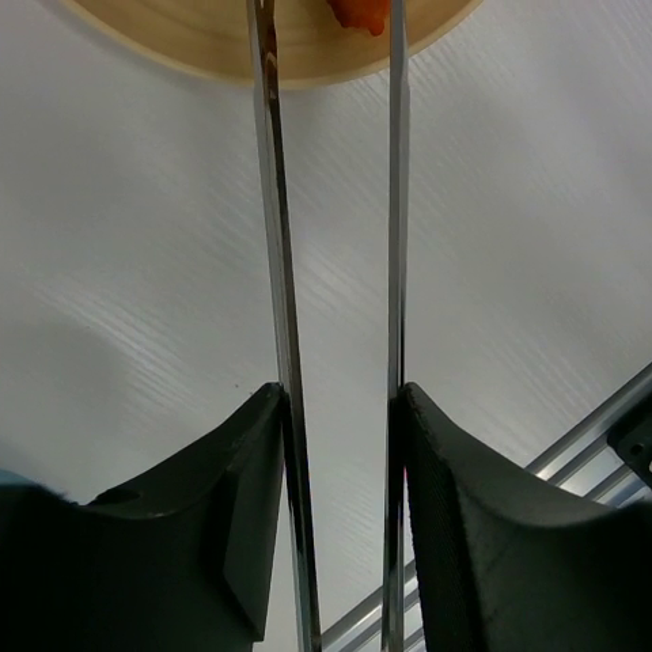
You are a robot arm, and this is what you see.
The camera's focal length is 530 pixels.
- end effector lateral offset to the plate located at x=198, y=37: 5 cm to the left
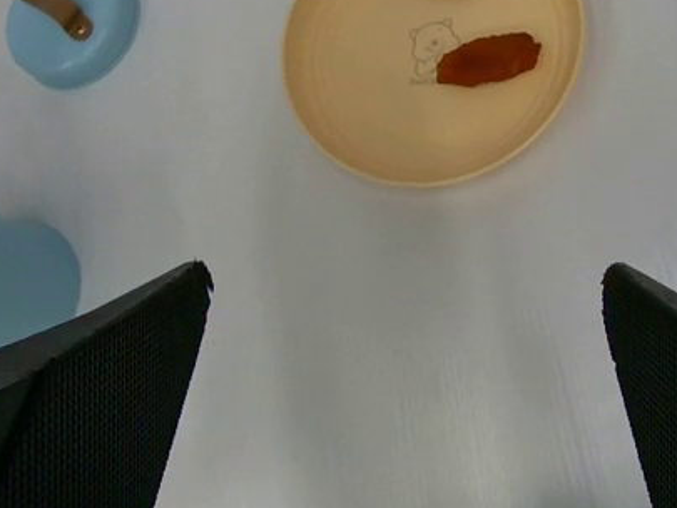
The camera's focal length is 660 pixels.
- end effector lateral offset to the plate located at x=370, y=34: 3 cm to the left
